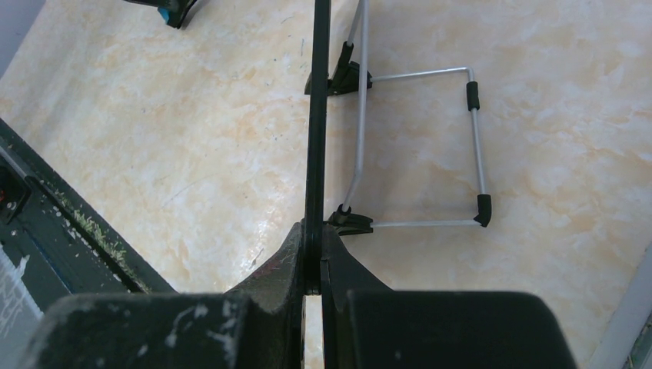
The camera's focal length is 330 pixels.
Given 50 cm, is the point at (x=535, y=194) nearer the camera than that? yes
Estimate the depth separation of the point at (x=0, y=134) relative to the point at (x=187, y=15). A rough figure will do. 16 cm, approximately.
In this picture, how far from the camera is the point at (x=346, y=64)? A rough figure will do. 35 cm, roughly.
From where the camera stands, is the point at (x=294, y=254) or the point at (x=383, y=119) closer? I'd say the point at (x=294, y=254).
Is the point at (x=367, y=280) more than 4 cm from where the picture was taken? yes
